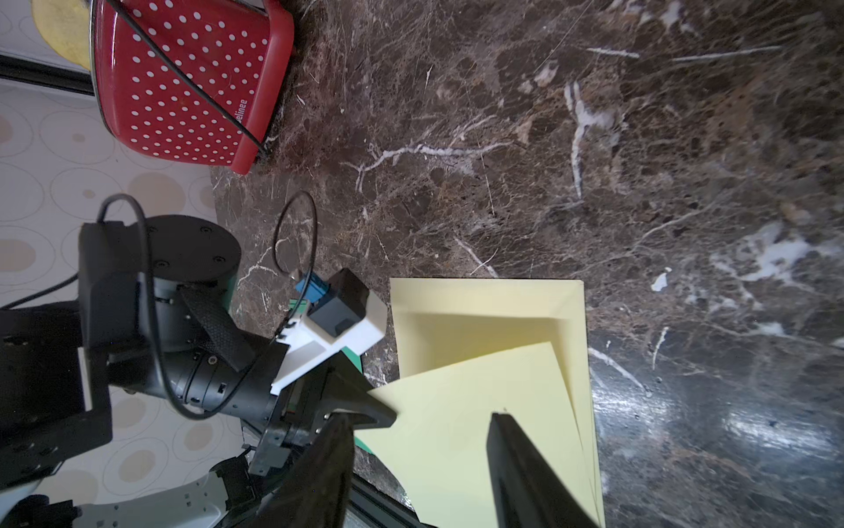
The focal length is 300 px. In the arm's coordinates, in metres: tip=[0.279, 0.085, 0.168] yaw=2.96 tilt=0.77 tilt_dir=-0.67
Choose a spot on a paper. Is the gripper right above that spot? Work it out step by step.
Paper: pixel (432, 448)
Going straight down, the gripper lands at: (565, 315)
Gap right in the image ≈ -0.096 m
Gap up in the image ≈ -0.130 m
Image right, in the arm's axes = (cos(yaw), sin(yaw)) = (cos(2.96), sin(2.96)) = (-0.984, 0.181)
Image up, in the arm's axes = (-sin(yaw), cos(yaw)) = (-0.181, -0.984)
Move = gap right * image right + gap up * image up = -0.096 * (-0.984, 0.181) + (-0.130) * (-0.181, -0.984) = (0.118, 0.111) m
Target = tip + move = (0.279, 0.085) + (0.118, 0.111) = (0.397, 0.196) m
Distance to move = sqrt(0.118^2 + 0.111^2) = 0.162 m
Lined up (within 0.02 m)? 0.162 >= 0.02, so no
